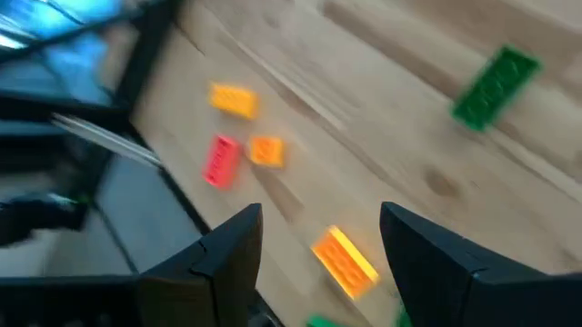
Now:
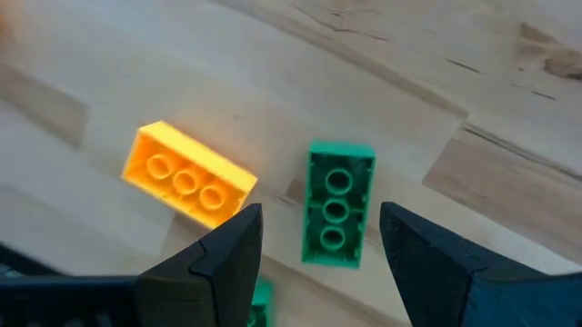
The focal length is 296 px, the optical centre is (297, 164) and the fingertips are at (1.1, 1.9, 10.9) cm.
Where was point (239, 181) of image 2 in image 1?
[368, 272]
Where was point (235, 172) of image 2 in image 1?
[367, 266]
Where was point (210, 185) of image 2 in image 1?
[353, 269]
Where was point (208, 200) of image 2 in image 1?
[349, 276]
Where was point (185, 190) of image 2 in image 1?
[340, 267]
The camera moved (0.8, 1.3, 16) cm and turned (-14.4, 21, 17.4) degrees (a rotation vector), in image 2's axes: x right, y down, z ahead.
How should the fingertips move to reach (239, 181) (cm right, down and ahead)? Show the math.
In image 1: (368, 272)
Lens distortion: small, but there's too little parallax to triangulate reliably
Estimated depth ≈ 15.7 cm
Right of the camera = (x - centre x) * depth / focal length = (239 - 297) * 15.7 / 296 = -3.1 cm
Down from the camera = (y - centre y) * depth / focal length = (181 - 164) * 15.7 / 296 = 0.9 cm
Offset = (right, down, depth) - fingertips = (-3.1, 0.9, 15.7) - (1.1, 1.9, 10.9) = (-4.2, -1.0, 4.8) cm
Between the fingers? no
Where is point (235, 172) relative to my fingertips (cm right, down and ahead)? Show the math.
In image 1: (367, 266)
Lens distortion: small
Without the rotation = (367, 266) rotated by (14.4, -21, -17.4) degrees = (272, 179)
Parallax in x = 272 - 235 = 37 px
Pixels from centre = 272 - 297 = -25 px
Depth = (focal length * move right - pixels from centre * move ahead) / parallax = (296 * 0.8 - (-25) * 16) / 37 = (236.8 - (-400)) / 37 = 636.8 / 37 = 17.2 cm
Right of the camera = (x - centre x) * depth / focal length = (235 - 297) * 17.2 / 296 = -3.6 cm
Down from the camera = (y - centre y) * depth / focal length = (172 - 164) * 17.2 / 296 = 0.5 cm
Offset = (right, down, depth) - fingertips = (-3.6, 0.5, 17.2) - (1.1, 1.9, 10.9) = (-4.7, -1.4, 6.3) cm
Between the fingers? no
